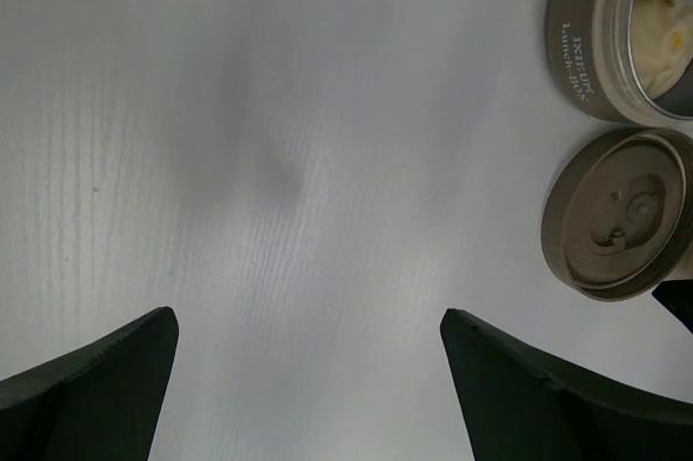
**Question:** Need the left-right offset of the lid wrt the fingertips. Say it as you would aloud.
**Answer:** Twenty-one centimetres to the right

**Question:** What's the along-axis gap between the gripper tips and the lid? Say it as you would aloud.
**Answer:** Fourteen centimetres

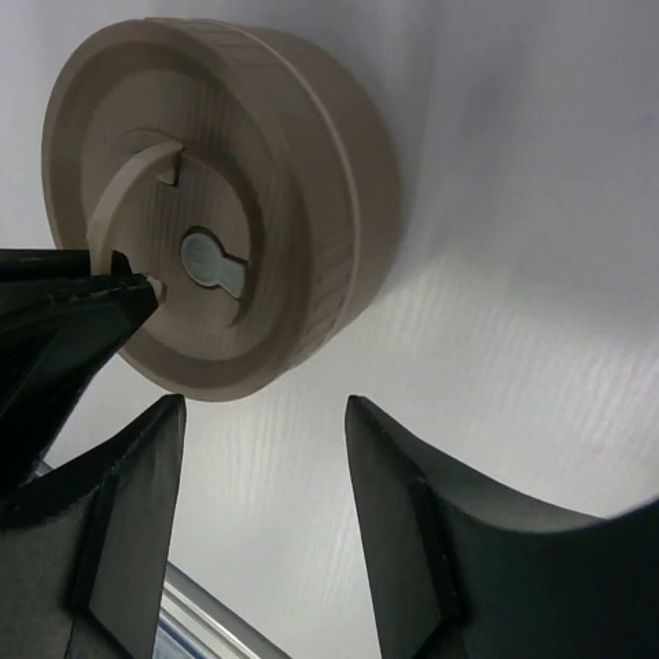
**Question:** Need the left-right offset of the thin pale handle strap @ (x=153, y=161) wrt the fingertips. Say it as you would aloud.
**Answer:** Three centimetres to the left

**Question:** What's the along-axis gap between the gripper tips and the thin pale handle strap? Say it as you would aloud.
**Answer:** Five centimetres

